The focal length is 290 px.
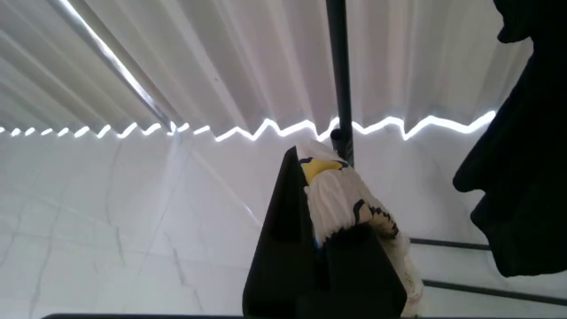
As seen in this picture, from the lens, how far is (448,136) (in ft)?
4.054

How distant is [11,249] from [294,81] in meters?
1.582

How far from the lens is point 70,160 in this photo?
1638mm

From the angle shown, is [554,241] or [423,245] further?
[423,245]

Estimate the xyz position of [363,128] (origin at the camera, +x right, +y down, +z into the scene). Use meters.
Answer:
(0.378, -0.149, 1.336)

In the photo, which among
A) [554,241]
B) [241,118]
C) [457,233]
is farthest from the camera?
[241,118]

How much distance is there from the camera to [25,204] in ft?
5.042

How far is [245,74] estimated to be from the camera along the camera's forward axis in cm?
120.2

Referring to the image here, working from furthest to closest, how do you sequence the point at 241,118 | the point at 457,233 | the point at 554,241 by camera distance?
the point at 241,118 > the point at 457,233 > the point at 554,241

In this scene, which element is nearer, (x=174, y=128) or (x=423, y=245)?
(x=423, y=245)

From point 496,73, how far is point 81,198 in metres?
1.949

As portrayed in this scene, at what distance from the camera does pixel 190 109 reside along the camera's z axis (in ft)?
4.717

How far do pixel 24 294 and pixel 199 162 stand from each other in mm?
915

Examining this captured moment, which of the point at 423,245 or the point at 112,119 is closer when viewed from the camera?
the point at 423,245

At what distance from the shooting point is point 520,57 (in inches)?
38.41

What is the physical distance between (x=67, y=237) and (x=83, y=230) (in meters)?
0.078

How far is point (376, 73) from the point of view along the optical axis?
110.2 cm

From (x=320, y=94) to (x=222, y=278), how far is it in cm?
85.7

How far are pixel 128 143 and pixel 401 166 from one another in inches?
56.13

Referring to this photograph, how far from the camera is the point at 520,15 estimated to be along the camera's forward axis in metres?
0.408

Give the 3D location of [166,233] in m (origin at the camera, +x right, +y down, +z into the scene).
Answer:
(-0.517, 0.325, 1.279)

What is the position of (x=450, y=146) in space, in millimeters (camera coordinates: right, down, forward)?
(716, -61, 1217)

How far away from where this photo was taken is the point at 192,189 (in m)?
1.375
